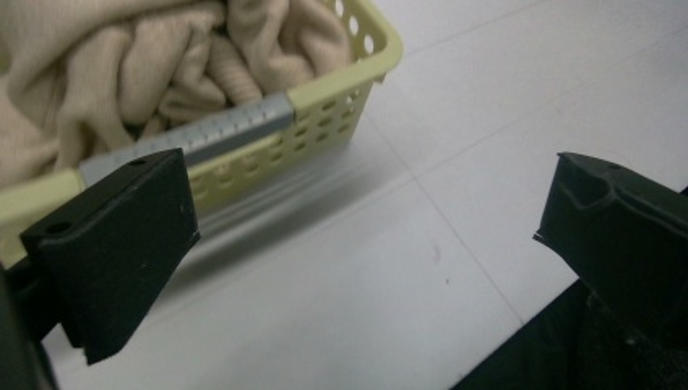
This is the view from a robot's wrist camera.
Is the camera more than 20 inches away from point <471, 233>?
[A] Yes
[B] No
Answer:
[B]
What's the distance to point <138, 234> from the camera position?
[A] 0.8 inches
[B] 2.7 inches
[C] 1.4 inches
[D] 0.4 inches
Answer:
[B]
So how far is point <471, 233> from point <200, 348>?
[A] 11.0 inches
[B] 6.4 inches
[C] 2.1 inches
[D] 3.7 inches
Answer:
[B]
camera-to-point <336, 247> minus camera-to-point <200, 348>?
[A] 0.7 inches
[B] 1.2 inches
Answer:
[B]
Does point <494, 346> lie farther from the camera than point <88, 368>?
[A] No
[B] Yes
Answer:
[B]
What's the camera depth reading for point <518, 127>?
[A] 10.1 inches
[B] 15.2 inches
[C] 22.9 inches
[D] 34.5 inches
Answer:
[A]
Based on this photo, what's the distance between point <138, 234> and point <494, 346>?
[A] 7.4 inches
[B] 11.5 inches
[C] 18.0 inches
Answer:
[A]
